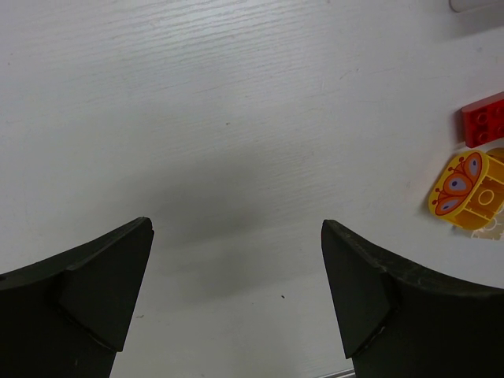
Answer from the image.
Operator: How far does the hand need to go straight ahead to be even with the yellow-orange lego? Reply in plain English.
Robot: 2.8 in along the approach axis.
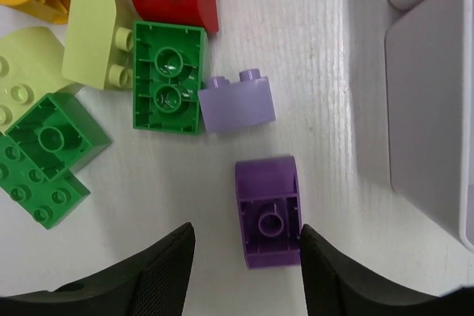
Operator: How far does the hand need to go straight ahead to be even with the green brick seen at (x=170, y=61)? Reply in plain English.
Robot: 2.5 in along the approach axis.
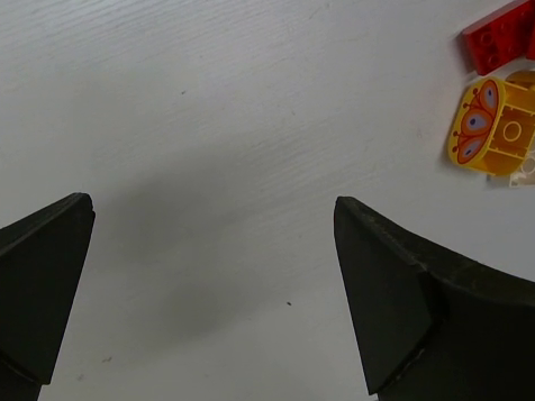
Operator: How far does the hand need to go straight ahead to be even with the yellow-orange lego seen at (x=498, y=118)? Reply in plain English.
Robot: 4.6 in along the approach axis.
